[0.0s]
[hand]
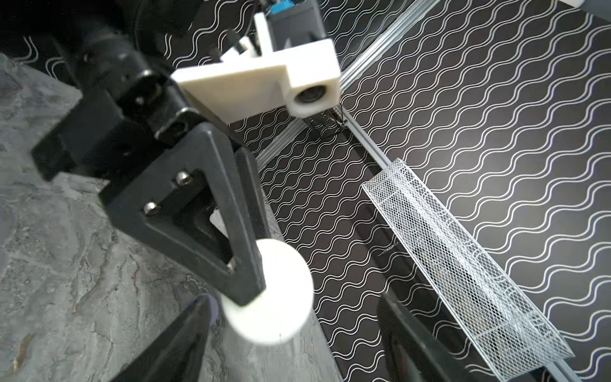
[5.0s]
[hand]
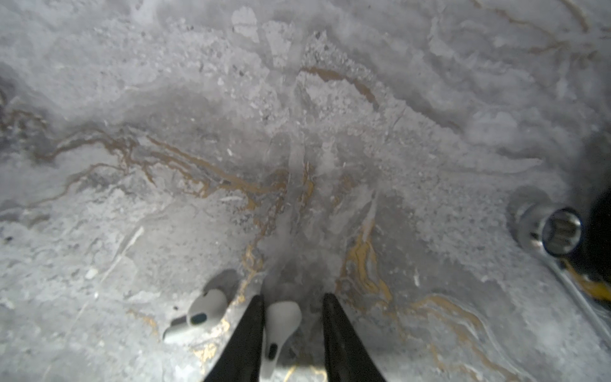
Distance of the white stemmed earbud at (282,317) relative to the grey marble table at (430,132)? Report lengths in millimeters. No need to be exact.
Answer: ~102 mm
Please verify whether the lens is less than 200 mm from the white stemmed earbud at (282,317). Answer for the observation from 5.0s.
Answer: Yes
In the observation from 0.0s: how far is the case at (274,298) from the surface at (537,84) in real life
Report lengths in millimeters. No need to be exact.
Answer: ~776 mm
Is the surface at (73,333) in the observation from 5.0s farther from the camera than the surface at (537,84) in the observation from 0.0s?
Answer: No
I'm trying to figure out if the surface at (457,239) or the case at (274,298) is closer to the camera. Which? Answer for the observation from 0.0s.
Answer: The case at (274,298)
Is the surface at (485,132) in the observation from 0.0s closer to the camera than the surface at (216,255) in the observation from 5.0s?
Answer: No
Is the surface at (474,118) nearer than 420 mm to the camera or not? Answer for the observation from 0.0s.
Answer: No
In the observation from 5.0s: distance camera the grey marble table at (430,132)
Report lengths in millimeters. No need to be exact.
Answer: ~99 mm
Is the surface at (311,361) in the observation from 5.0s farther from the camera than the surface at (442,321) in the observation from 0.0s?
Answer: No
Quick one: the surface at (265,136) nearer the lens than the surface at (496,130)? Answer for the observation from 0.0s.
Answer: No
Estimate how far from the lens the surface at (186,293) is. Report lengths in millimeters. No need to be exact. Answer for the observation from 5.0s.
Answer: ~98 mm
